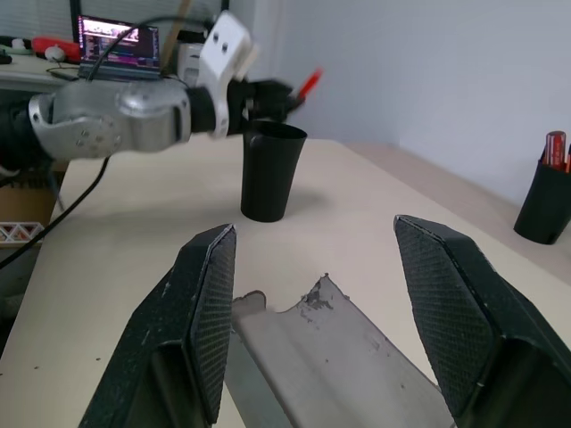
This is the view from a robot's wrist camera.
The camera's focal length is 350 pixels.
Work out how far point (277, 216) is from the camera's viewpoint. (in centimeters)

47.2 cm.

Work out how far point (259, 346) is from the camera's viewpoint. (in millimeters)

274 mm.

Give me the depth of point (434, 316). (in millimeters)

79 mm.

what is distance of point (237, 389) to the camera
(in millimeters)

227 mm.

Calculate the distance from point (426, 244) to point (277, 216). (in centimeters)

39.1 cm.

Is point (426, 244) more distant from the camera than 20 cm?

Nope.

